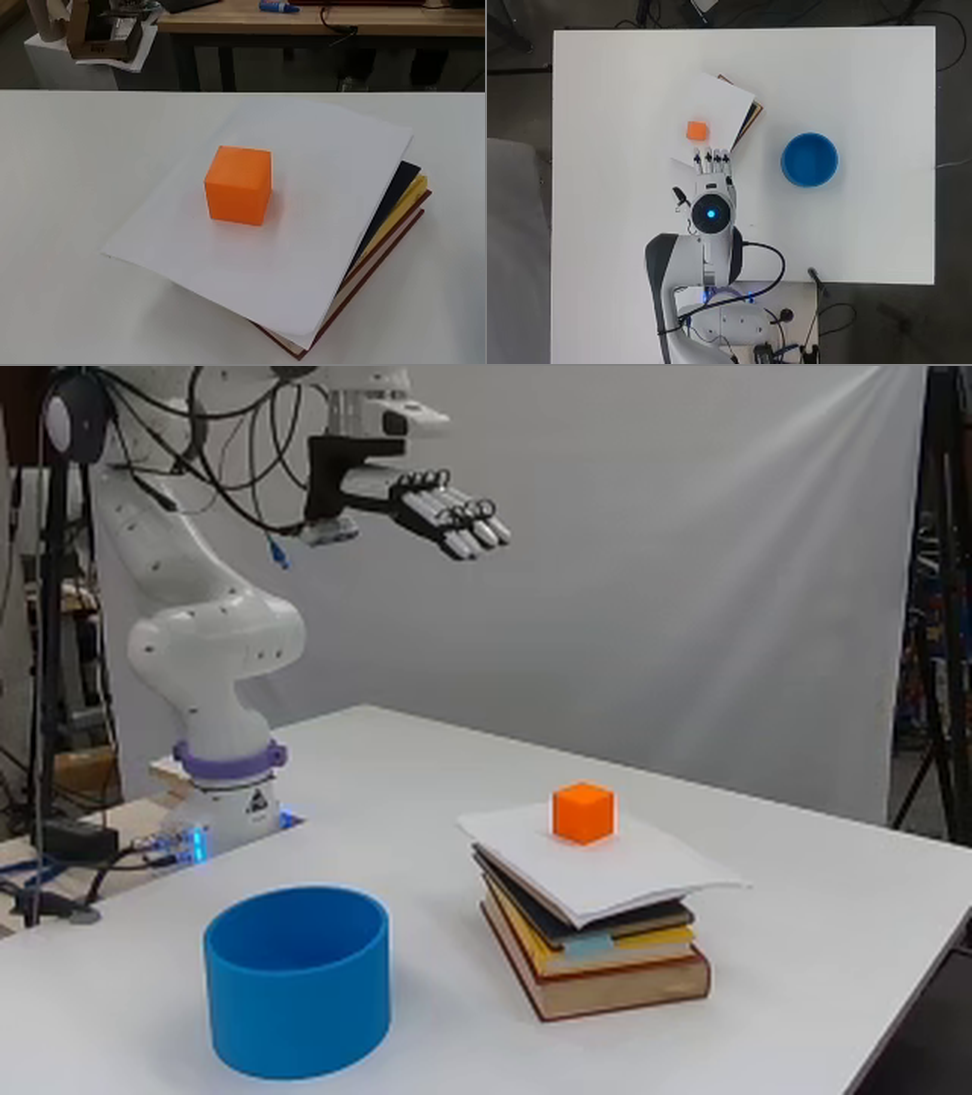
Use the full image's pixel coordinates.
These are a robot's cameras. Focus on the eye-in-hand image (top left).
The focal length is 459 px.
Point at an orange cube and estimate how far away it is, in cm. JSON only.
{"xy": [238, 184], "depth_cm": 39.5}
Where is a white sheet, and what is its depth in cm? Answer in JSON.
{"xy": [303, 228], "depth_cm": 41.9}
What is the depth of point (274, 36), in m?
1.232
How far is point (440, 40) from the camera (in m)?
1.175
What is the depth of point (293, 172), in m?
0.469
